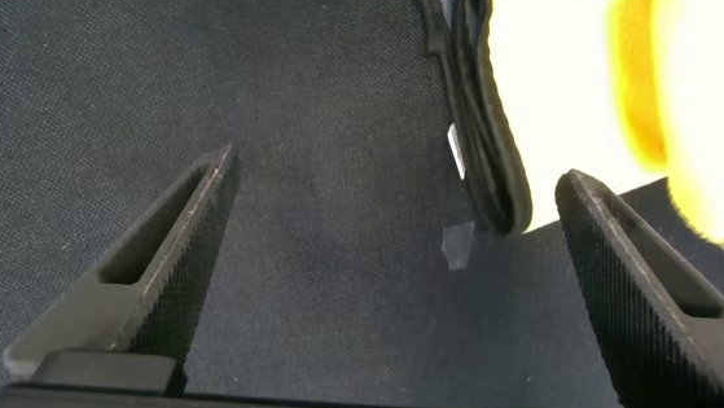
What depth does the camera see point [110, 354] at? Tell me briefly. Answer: 2.5 inches, roughly.
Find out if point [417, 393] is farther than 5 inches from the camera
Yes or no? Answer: Yes
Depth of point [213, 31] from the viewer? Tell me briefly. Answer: Depth: 7.7 inches.
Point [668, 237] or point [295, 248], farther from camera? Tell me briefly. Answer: Point [668, 237] is further away.
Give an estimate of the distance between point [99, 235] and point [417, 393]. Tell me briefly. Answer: ~7.6 inches
